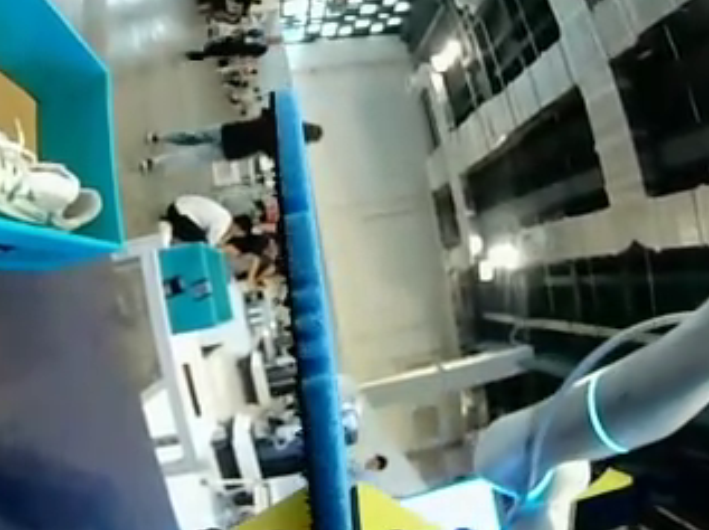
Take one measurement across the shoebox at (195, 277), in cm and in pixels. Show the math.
Real span ≈ 27.9 cm
Edge pixels: (191, 245), (204, 329)
Apparent span = √((204 − 191)² + (329 − 245)²) = 85 px
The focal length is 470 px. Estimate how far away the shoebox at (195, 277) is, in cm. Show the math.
Depth = focal length × real span ÷ apparent span = 470 × 27.9 ÷ 85 = 154.3 cm
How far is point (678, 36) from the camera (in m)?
4.121
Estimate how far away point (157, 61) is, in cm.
471.3
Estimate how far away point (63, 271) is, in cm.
68.5
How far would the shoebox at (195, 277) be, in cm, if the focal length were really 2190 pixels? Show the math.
Depth = focal length × real span ÷ apparent span = 2190 × 27.9 ÷ 85 = 718.8 cm
